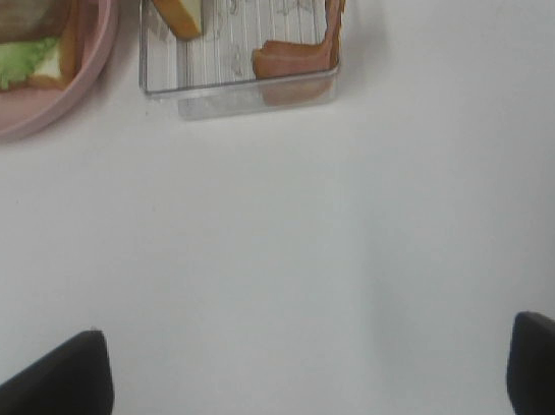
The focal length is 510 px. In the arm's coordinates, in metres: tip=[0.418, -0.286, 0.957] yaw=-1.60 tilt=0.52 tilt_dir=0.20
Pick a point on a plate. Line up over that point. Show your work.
Plate: at (7, 116)
Going straight down, the gripper lands at: (334, 319)
Offset right in the picture ≈ -0.244 m
Offset up in the picture ≈ 0.148 m
Picture right, in the arm's axes = (cos(yaw), sin(yaw)) = (cos(-1.60), sin(-1.60)) = (-0.029, -1.000)
Picture up, in the arm's axes = (-sin(yaw), cos(yaw)) = (1.000, -0.029)
Move = offset right × picture right + offset up × picture up = -0.244 × (-0.029, -1.000) + 0.148 × (1.000, -0.029) = (0.155, 0.240) m
Target = tip + move = (0.418, -0.286) + (0.155, 0.240) = (0.573, -0.046) m
Distance to move = √(0.155² + 0.240²) = 0.286 m
Lined up before moving (within 0.02 m)? 0.286 ≥ 0.02, so no
